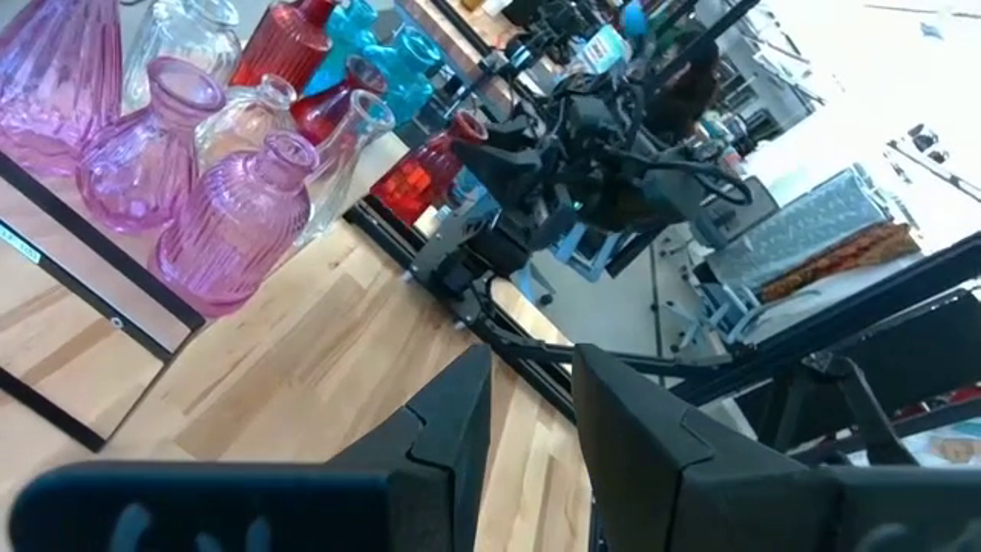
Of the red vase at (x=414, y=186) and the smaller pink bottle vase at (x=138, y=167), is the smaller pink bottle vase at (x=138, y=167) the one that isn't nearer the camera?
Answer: no
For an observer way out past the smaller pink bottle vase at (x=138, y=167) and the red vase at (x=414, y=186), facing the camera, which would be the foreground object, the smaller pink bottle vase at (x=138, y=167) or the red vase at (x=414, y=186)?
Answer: the red vase
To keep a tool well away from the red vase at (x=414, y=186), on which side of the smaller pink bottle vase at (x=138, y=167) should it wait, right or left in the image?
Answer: left
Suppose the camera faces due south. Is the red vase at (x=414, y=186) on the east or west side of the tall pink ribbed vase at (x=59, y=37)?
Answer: west
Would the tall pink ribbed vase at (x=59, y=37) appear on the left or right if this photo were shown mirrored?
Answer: right
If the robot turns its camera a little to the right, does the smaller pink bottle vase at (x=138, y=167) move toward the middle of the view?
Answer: no
